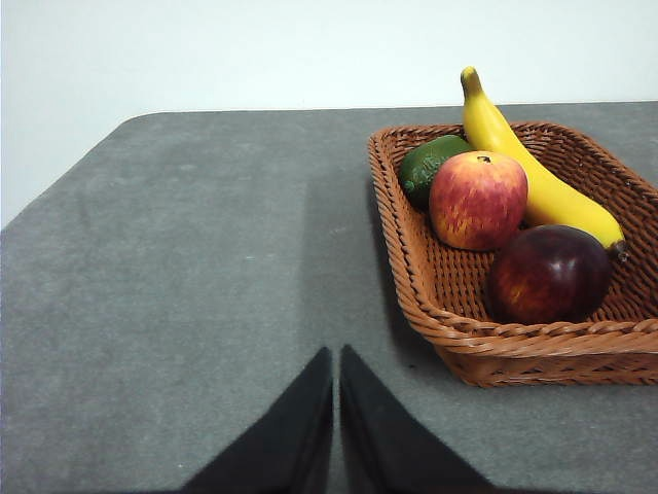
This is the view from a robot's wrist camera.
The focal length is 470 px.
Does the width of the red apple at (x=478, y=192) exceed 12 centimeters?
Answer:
No
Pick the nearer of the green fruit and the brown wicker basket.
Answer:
The brown wicker basket
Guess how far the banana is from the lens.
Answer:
34.2 centimeters
